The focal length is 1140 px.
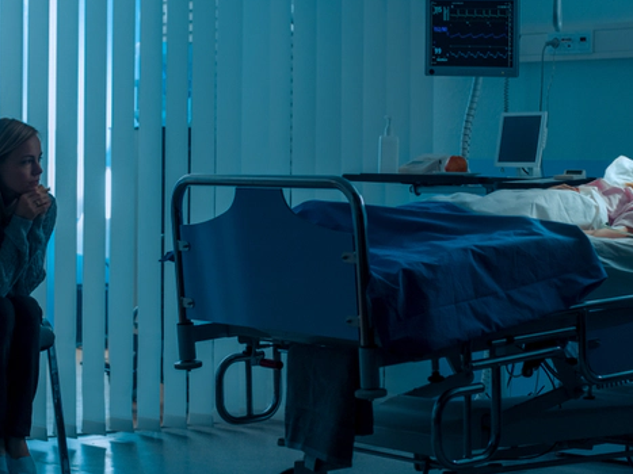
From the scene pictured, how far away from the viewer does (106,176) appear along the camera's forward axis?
368cm

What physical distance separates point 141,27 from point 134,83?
7.2 inches

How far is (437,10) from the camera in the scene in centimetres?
375

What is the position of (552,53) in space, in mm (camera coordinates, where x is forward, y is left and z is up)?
(3988, -825, 642)

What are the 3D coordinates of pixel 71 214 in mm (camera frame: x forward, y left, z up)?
(3579, 767, 70)

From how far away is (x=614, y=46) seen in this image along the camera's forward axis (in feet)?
12.6

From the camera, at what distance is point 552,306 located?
221 centimetres

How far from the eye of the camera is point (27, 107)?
138 inches

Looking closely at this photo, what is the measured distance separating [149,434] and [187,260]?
1.41 metres

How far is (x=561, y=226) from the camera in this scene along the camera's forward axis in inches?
92.4

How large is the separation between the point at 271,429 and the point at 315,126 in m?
1.08

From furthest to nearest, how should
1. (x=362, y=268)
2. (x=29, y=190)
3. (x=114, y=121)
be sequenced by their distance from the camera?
1. (x=114, y=121)
2. (x=29, y=190)
3. (x=362, y=268)

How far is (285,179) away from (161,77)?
63.1 inches

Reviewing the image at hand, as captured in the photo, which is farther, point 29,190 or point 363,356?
point 29,190

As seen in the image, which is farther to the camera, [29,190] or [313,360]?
[29,190]

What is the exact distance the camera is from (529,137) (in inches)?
144

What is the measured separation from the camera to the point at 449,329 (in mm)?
2066

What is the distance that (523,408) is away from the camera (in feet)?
7.98

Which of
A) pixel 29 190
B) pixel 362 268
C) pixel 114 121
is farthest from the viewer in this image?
pixel 114 121

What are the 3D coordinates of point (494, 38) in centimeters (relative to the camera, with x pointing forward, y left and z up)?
(375, -58, 65)

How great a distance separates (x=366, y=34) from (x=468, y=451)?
7.23 ft

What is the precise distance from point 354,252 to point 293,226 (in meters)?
0.19

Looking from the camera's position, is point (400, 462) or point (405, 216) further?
point (400, 462)
